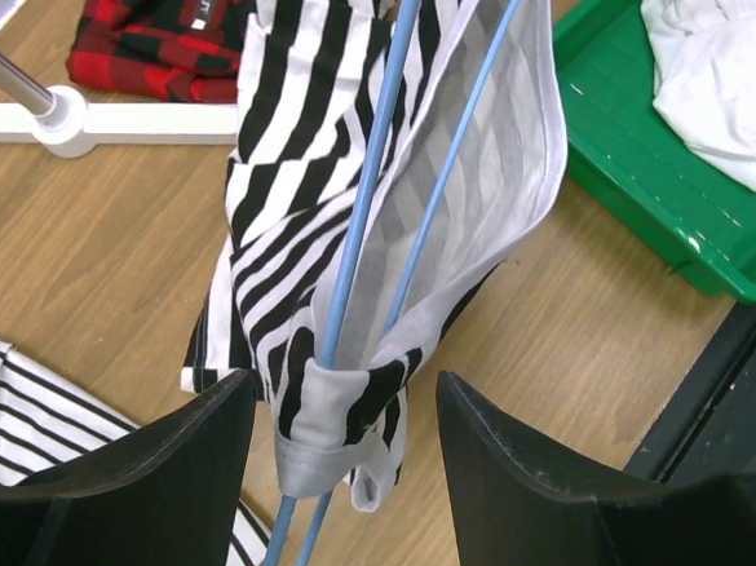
The depth at the red plaid shirt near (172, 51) is 44.3cm.
Lining my fingers up with the pole takes a sideways move of 26.8cm left.
The range from the camera to the pole is 40.0cm.
To be in line with the red plaid shirt, the fingertips should slide 16.5cm left.
Looking through the camera, the green tray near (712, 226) is about 40.7cm away.
The green tray is positioned to the gripper's right.
